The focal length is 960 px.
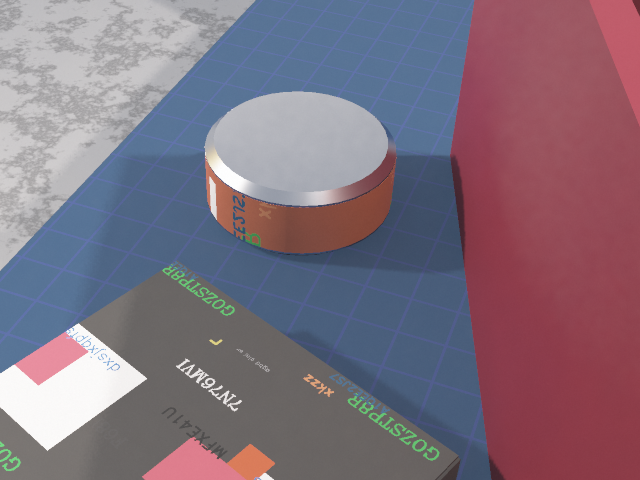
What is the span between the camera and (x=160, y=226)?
1.401 ft

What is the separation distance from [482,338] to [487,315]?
1.2 centimetres

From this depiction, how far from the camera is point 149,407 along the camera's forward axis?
0.31 metres

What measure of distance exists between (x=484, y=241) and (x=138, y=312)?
133 millimetres

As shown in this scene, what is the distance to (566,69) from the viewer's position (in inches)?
10.08

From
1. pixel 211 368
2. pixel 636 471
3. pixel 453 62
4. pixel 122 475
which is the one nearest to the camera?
pixel 636 471

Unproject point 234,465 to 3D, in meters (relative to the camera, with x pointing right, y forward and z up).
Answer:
(-0.027, 0.296, -0.070)

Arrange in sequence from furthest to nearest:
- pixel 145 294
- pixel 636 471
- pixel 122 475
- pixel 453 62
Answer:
pixel 453 62 → pixel 145 294 → pixel 122 475 → pixel 636 471

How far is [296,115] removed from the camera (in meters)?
0.44

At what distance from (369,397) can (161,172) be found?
0.19 m

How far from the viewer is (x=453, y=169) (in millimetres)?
462

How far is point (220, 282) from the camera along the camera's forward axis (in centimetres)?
40.1

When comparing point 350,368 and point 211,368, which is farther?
point 350,368

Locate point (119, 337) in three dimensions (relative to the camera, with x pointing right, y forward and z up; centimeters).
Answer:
(-7.0, 33.5, -3.4)

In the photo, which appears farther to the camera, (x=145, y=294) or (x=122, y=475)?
(x=145, y=294)

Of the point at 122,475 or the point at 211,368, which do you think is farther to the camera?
the point at 211,368

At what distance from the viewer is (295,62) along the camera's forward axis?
0.54 metres

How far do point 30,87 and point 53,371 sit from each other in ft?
4.94

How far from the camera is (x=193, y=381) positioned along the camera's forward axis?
32.1 centimetres

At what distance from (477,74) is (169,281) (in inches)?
6.16

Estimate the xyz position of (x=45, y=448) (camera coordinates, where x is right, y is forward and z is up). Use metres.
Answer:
(-0.086, 0.298, -0.065)

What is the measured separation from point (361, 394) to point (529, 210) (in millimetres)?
83

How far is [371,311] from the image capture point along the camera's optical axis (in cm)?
39.2
